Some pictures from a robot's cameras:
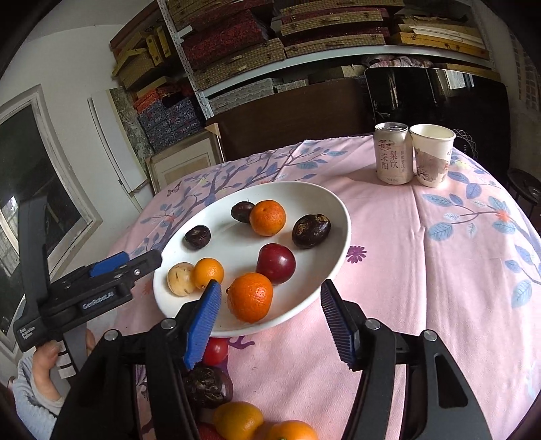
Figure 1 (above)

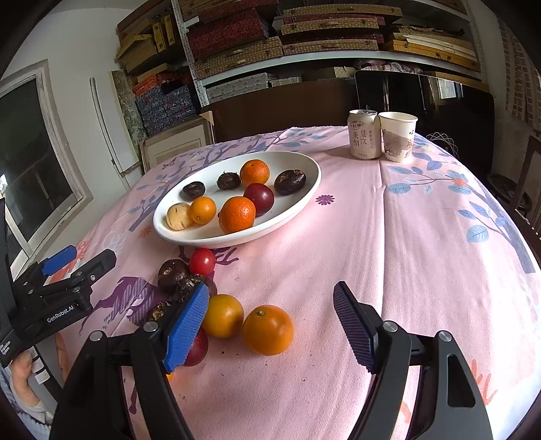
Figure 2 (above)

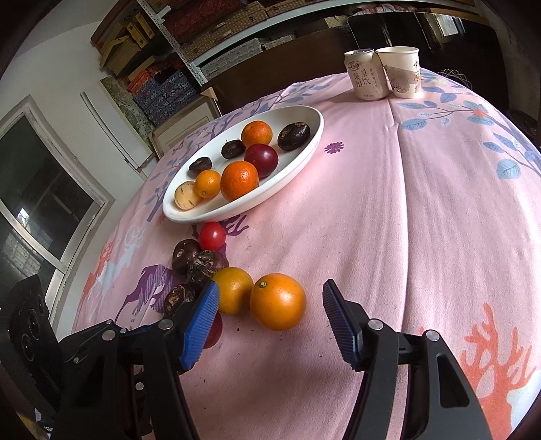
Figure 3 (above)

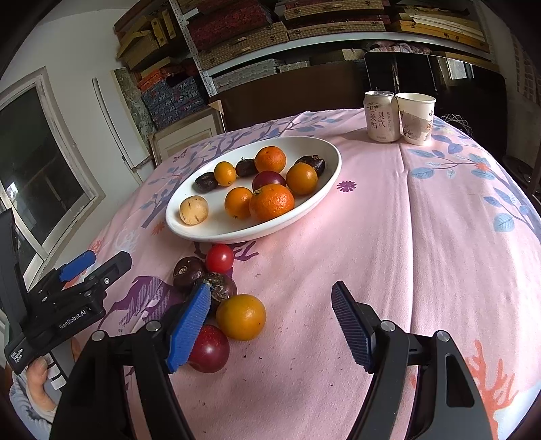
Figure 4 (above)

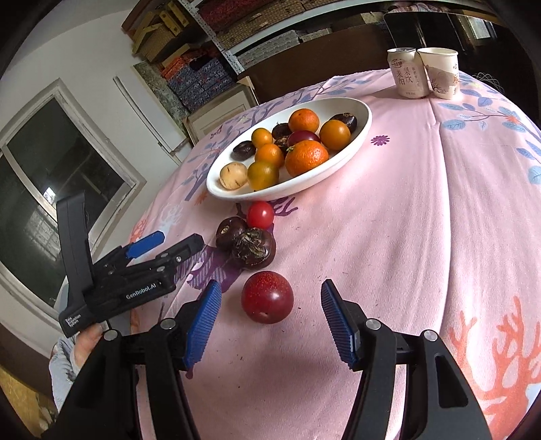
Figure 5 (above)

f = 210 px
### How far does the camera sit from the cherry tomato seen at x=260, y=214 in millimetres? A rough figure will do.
The depth is 207 millimetres.

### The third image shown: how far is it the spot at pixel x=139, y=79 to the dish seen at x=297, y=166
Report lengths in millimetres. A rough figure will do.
Roughly 1691 millimetres in a straight line.

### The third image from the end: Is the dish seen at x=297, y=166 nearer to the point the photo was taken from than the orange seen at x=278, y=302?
No

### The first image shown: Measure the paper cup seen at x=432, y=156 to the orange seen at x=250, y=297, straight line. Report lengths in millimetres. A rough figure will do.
Around 290 millimetres, point to point.

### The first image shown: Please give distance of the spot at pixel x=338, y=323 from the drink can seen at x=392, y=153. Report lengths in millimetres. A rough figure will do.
It comes to 268 millimetres.

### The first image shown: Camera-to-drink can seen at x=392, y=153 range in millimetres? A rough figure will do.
The camera is 250 millimetres from the drink can seen at x=392, y=153.

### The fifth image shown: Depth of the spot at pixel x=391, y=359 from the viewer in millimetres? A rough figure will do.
It's about 53 millimetres away.

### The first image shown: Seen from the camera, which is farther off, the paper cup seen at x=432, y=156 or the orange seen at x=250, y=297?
The paper cup is farther.

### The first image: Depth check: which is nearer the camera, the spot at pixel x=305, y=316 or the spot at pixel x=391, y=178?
Closer: the spot at pixel x=305, y=316

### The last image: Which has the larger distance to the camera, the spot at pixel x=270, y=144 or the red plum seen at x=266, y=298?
The spot at pixel x=270, y=144.

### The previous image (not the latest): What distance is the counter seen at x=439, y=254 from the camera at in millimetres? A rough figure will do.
Somewhere near 138 millimetres.

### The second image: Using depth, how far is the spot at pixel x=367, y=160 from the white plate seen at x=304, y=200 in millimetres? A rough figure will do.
It's about 214 millimetres.

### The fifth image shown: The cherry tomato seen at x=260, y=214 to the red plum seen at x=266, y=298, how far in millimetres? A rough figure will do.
Close to 97 millimetres.

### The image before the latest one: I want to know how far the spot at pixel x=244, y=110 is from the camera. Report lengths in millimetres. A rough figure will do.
Maybe 1078 millimetres.

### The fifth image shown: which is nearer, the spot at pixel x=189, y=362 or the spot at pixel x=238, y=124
Closer: the spot at pixel x=189, y=362

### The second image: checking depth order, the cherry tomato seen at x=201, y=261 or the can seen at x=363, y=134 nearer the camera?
The cherry tomato, by the look of it.

